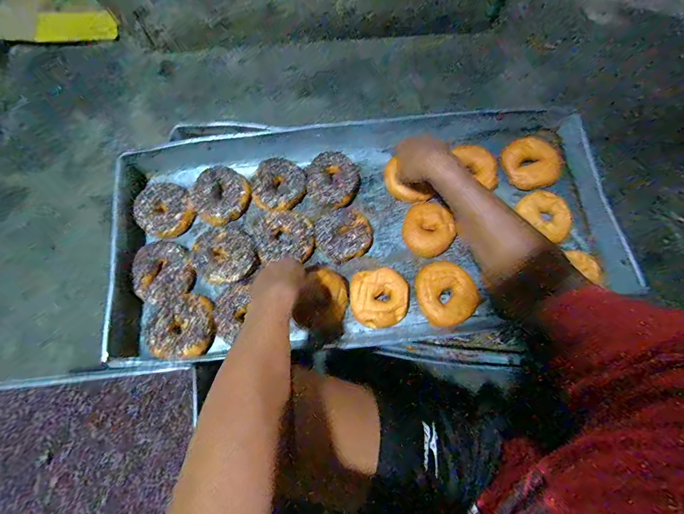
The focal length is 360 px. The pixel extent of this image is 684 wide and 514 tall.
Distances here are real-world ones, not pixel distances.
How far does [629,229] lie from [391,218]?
379 millimetres

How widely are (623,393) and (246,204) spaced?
1.975 ft

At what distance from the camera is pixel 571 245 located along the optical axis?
0.627m

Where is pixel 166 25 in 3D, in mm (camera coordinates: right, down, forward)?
(-496, -656, 1005)

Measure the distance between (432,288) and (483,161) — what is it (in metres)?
0.260

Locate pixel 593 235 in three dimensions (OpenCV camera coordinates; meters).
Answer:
(0.444, -0.038, 0.627)

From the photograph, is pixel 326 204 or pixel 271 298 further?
pixel 326 204

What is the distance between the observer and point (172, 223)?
61.7 cm

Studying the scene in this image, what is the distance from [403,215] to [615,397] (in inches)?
15.52

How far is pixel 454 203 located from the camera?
521mm

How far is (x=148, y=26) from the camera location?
1053 mm

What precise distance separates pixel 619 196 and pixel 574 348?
0.292 m

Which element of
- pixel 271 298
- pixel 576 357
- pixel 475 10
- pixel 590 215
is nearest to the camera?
pixel 271 298

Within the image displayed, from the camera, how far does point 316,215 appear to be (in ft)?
2.048

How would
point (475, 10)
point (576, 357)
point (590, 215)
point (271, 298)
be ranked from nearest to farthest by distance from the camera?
point (271, 298) < point (576, 357) < point (475, 10) < point (590, 215)

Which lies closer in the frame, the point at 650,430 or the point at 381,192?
the point at 650,430

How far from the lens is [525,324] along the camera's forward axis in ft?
1.611

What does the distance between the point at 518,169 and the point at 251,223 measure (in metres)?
0.516

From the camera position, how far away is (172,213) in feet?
2.050

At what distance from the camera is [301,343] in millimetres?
505

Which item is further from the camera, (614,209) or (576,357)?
(614,209)

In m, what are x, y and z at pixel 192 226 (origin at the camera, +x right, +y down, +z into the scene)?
(-0.268, -0.055, 0.637)

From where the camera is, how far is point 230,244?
599 millimetres
